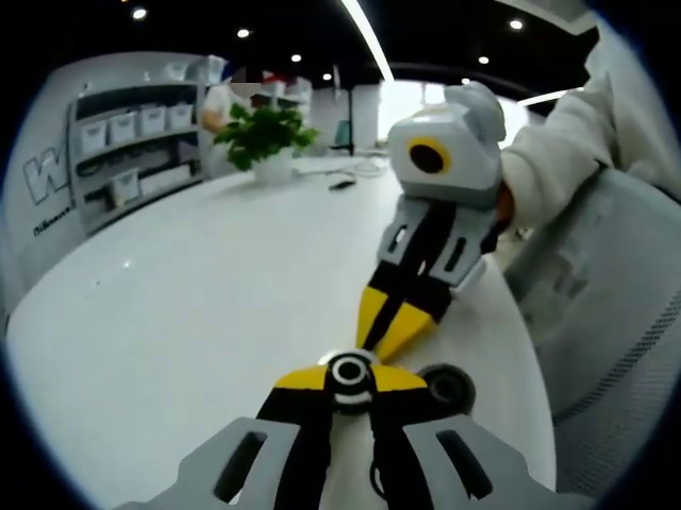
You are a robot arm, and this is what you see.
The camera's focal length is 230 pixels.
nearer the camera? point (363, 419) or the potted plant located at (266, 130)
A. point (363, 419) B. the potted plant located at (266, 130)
A
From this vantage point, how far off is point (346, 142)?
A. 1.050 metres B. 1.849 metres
B
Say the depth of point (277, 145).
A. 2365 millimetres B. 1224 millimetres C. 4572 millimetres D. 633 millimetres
D
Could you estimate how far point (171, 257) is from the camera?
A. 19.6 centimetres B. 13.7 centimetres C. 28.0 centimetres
C
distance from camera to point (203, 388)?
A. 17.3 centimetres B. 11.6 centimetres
B
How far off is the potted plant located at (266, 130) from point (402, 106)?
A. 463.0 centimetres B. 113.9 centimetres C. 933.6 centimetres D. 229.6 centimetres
A
